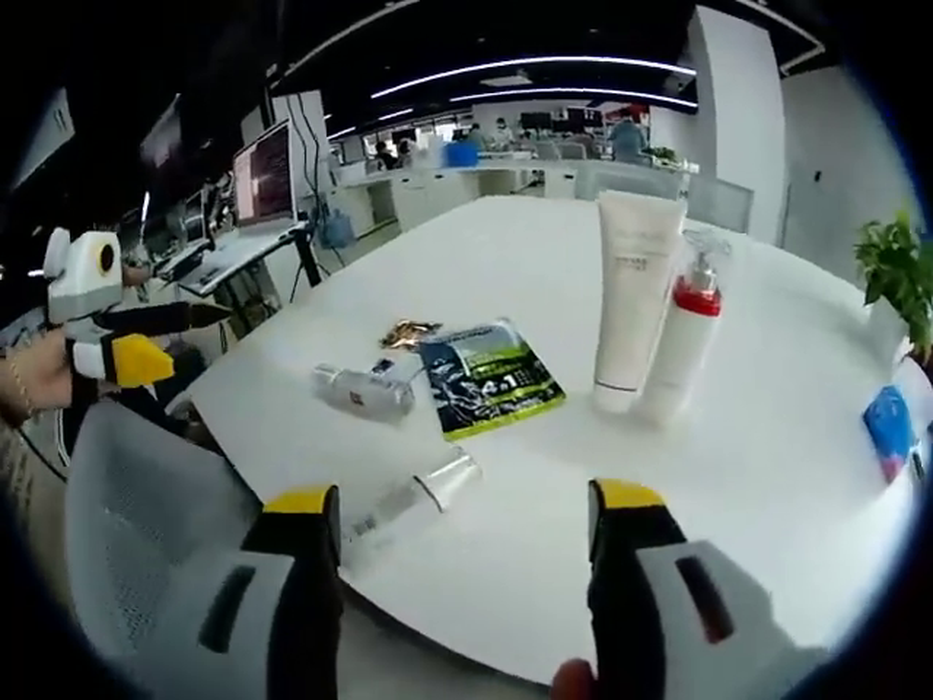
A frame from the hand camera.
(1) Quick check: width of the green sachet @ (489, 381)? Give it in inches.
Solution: approximately 4.7 inches
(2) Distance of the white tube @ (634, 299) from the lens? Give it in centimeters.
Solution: approximately 18.7 centimeters
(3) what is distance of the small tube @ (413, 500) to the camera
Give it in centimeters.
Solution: approximately 18.7 centimeters
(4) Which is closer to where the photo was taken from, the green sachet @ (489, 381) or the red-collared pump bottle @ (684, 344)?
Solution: the red-collared pump bottle
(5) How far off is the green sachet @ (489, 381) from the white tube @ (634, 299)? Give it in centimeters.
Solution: approximately 16.5 centimeters
